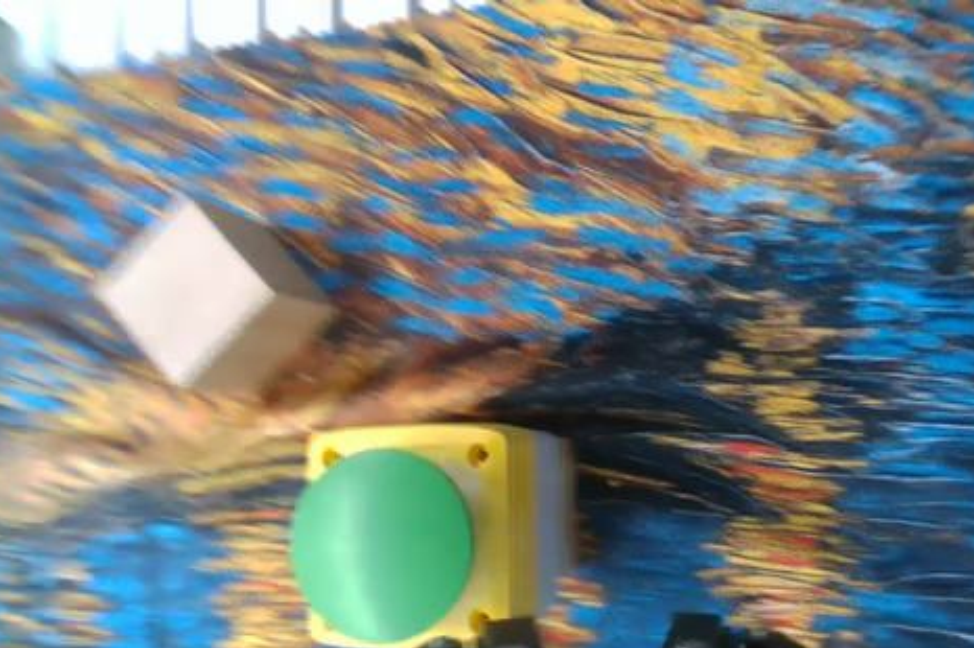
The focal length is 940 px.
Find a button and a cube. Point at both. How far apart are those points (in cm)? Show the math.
Button: pixel (381, 538), depth: about 29.1 cm
Cube: pixel (210, 297), depth: about 40.3 cm
Difference in the image plane: about 13.0 cm
Depth difference = 40.3 - 29.1 = 11.2 cm
Straight-line distance = sqrt(difference in the image plane^2 + depth difference^2) = sqrt(13.0^2 + 11.2^2) = 17.2 cm
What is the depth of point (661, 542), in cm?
42.0
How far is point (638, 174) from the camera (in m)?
0.432
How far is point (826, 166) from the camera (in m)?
0.416
